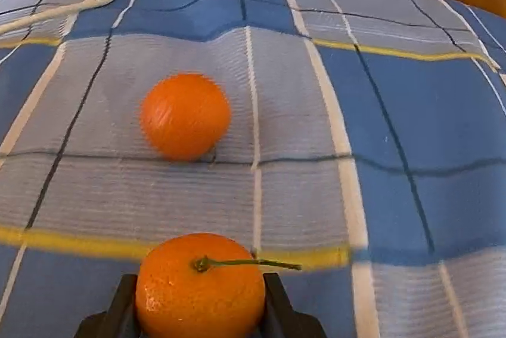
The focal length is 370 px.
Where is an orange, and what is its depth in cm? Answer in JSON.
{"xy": [185, 113], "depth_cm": 14.3}
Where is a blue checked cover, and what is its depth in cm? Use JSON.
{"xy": [463, 202], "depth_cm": 14.0}
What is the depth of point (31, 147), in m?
0.176
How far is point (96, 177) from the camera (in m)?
0.161
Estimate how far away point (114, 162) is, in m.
0.165
